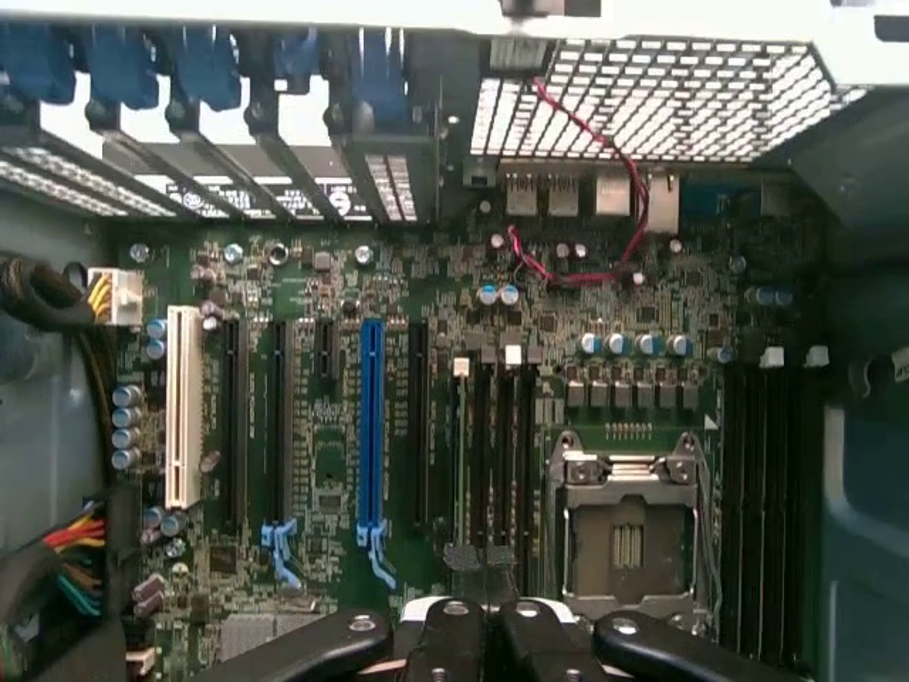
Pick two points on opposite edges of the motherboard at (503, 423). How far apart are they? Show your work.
Real span ≈ 27.3 cm
Edges: (115, 454), (722, 406)
Span in pixels = √((722 − 115)² + (454 − 406)²) = 609 px
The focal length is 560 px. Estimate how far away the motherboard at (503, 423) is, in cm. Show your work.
Depth = focal length × real span ÷ span in pixels = 560 × 27.3 ÷ 609 = 25.1 cm
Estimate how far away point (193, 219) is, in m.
0.24
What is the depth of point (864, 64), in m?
0.12
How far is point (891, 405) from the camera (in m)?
0.22
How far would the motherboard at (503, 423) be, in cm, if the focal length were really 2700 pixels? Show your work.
Depth = focal length × real span ÷ span in pixels = 2700 × 27.3 ÷ 609 = 121.0 cm
